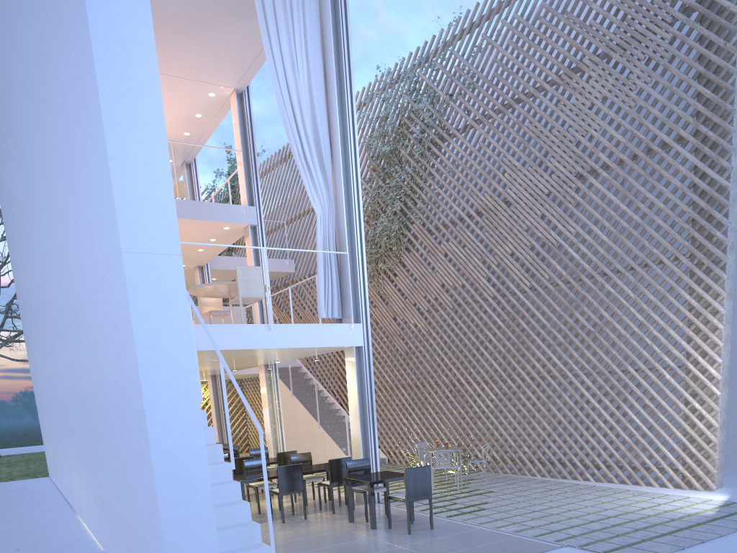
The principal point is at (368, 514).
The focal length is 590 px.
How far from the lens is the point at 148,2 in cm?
184

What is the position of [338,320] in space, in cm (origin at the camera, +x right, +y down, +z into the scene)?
(-23, -151, 458)

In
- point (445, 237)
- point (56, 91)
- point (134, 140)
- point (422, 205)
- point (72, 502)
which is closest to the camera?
point (134, 140)

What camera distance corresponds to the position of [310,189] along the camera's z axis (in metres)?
4.25

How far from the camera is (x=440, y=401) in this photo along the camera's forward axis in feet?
20.9

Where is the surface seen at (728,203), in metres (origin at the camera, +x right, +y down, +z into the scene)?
(2.38, -2.06, 3.93)

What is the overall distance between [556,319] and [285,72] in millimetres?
2769

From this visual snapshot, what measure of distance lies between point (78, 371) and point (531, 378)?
3.85 meters

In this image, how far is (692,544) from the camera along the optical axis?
305 centimetres

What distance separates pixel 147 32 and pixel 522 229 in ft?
13.3

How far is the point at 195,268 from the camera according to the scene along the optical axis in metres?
7.41

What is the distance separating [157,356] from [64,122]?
127 centimetres

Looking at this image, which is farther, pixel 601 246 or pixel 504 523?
pixel 601 246

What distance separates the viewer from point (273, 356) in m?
4.91

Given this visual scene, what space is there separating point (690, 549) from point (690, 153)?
291cm

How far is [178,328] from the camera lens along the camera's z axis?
2019mm

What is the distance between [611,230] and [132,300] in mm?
4026

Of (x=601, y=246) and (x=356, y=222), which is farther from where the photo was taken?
(x=601, y=246)

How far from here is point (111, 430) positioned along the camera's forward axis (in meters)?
2.72

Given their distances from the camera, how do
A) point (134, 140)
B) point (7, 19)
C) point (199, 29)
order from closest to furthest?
point (134, 140)
point (7, 19)
point (199, 29)

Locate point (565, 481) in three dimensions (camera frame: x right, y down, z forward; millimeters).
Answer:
(1736, -294, 5223)

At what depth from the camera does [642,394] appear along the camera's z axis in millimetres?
4614

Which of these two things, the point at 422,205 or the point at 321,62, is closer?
the point at 321,62
